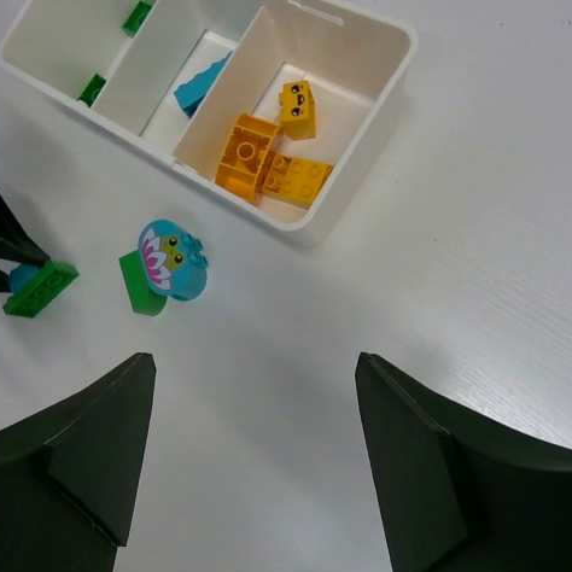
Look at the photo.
The left/right gap between the gripper fingers and the green brick measures 9.3 centimeters left.
